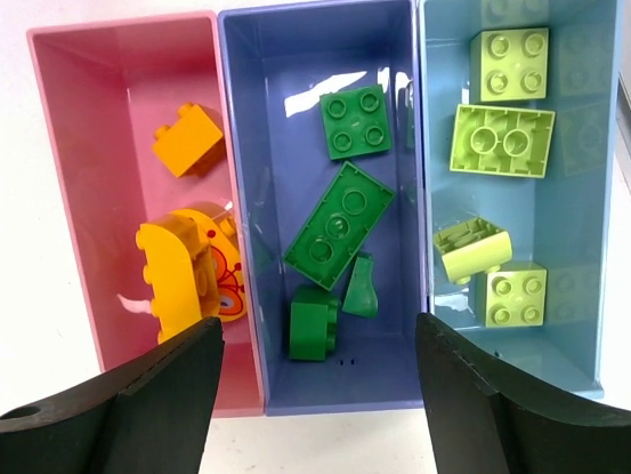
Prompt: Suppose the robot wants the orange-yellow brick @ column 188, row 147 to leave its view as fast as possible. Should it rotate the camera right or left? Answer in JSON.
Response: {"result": "right"}

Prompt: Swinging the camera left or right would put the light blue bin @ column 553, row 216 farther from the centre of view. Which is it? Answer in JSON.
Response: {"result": "left"}

